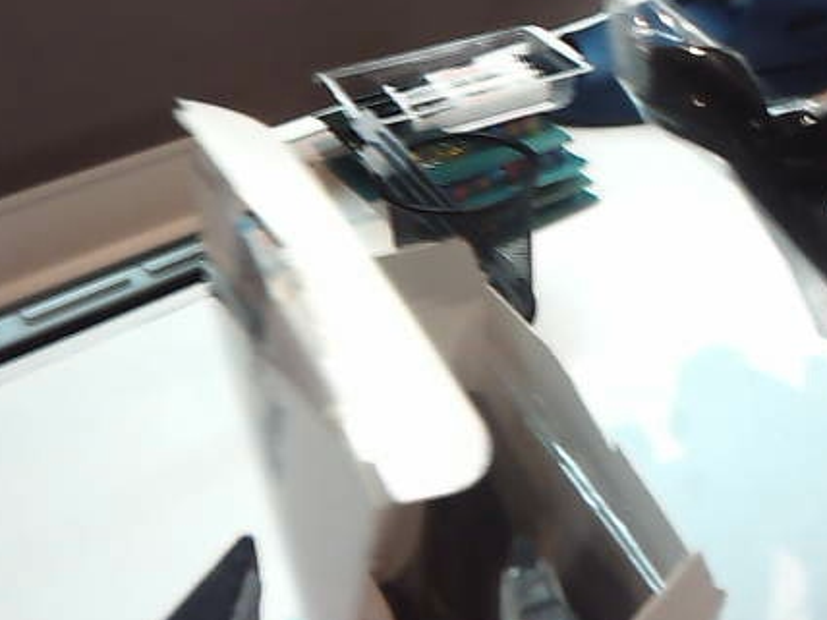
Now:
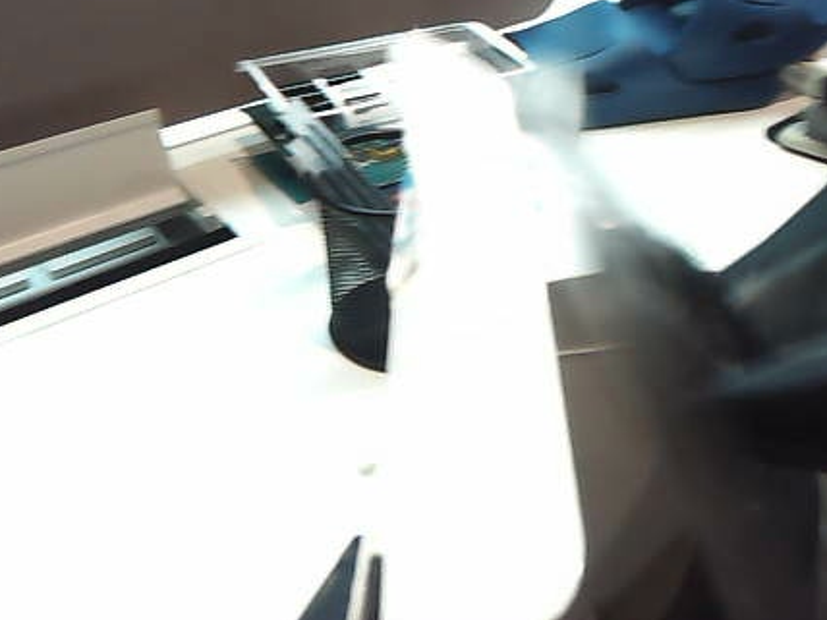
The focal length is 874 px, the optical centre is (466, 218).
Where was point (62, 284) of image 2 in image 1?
[160, 283]
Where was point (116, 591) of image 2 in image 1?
[216, 556]
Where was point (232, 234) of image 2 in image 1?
hidden
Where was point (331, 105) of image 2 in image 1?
[399, 111]
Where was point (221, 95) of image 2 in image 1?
[296, 104]
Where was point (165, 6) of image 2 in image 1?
[243, 23]
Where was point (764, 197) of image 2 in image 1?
hidden
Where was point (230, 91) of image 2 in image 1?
[305, 100]
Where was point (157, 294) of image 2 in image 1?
hidden
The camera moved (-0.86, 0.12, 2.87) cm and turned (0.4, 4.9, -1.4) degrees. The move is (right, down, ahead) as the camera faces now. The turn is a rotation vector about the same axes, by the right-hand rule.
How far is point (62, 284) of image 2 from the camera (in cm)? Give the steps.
Match in image 1: (160, 283)
Lens distortion: small
With the camera's turn undone = (160, 283) rotated by (-0.4, -4.9, 1.4) degrees = (71, 283)
Shift in x = 71 - 62 = 9 px, too small to triangulate
Depth: about 51.4 cm
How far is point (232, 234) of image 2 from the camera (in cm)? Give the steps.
Match in image 1: hidden, so can't triangulate
Depth: about 55.8 cm
